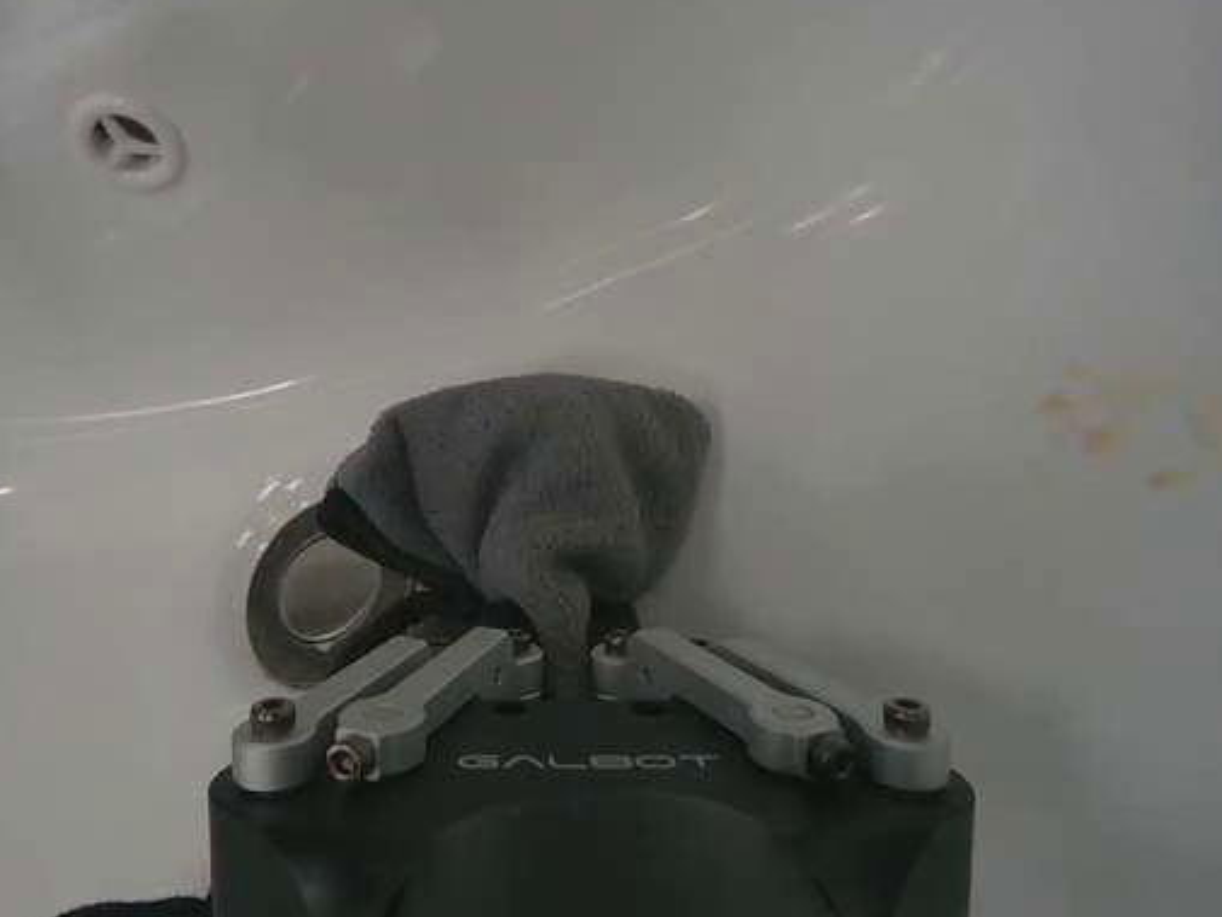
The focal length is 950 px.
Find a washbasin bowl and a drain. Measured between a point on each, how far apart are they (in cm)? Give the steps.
Washbasin bowl: pixel (814, 127), depth ≈ 21.6 cm
Drain: pixel (129, 141), depth ≈ 25.4 cm
Gap in the image plane ≈ 17.3 cm
Depth gap = 25.4 − 21.6 = 3.8 cm
Total distance = √(gap in the image plane² + depth gap²) = √(17.3² + 3.8²) = 17.7 cm
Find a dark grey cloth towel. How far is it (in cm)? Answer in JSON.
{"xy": [545, 489], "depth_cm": 18.6}
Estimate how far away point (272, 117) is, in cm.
24.4
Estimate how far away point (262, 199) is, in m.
0.26
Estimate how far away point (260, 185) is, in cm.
25.9
